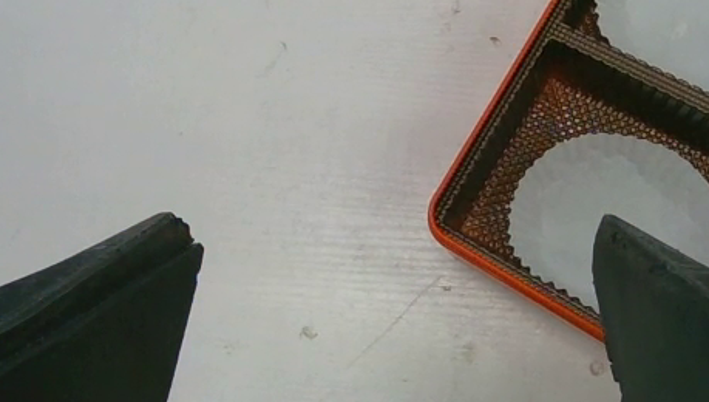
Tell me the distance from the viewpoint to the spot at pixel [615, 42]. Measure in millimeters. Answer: roughly 313 mm
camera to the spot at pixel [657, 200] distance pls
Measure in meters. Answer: roughly 0.300 m
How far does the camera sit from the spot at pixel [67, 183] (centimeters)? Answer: roughly 38.4 cm
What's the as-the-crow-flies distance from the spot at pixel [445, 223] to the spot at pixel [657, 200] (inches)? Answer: roughly 4.0 in
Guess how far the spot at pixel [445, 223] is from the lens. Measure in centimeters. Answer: roughly 29.2 cm
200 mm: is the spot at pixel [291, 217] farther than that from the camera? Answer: yes
